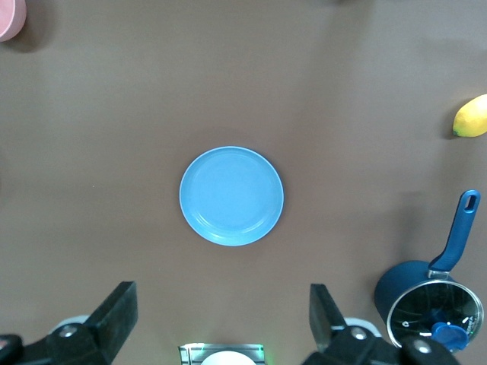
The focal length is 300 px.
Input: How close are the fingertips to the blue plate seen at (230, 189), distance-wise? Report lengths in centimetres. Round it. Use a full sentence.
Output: The separation between the fingertips and the blue plate seen at (230, 189) measures 41 cm.
